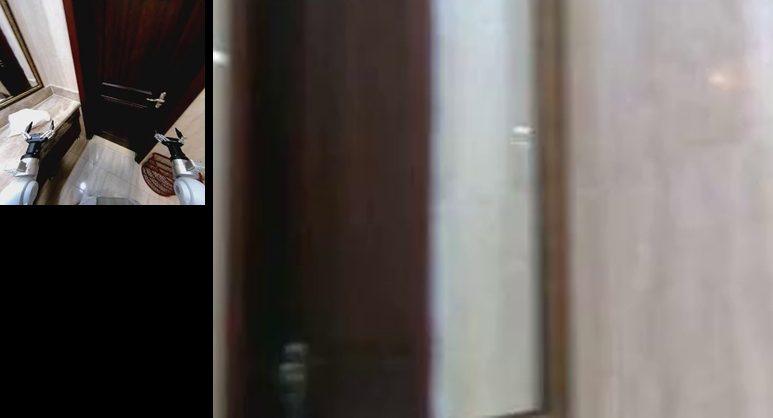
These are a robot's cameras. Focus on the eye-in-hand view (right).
Input: The surface at 422,346 or the surface at 703,219: which one is nearer the camera? Tell me briefly.
Output: The surface at 703,219 is in front.
Input: The surface at 643,351 is how far from the camera? (in mm) Tell me briefly.
Output: Somewhere near 843 millimeters.
Input: From the surface at 629,369, how far is the surface at 422,346? (in mm) Tell me briefly.
Output: I get 412 millimeters.
Input: Tell me the distance from the camera to the surface at 621,216. (in mm) Tell me briefly.
Output: Depth: 884 millimeters.
Input: What distance separates the surface at 629,369 from the camera? (in mm) Tell me briefly.
Output: I'd estimate 858 millimeters.
